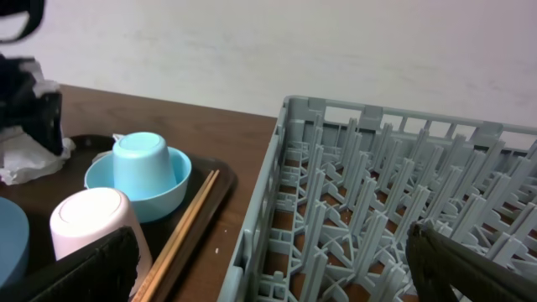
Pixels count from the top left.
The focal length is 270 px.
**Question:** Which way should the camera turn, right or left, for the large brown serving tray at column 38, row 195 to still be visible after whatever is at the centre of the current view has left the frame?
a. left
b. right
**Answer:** a

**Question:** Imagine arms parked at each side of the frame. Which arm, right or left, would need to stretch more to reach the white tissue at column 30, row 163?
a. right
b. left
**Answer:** a

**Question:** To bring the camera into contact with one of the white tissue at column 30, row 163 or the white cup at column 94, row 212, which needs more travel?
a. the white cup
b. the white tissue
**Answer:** b

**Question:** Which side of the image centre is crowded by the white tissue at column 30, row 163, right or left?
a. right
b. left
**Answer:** b

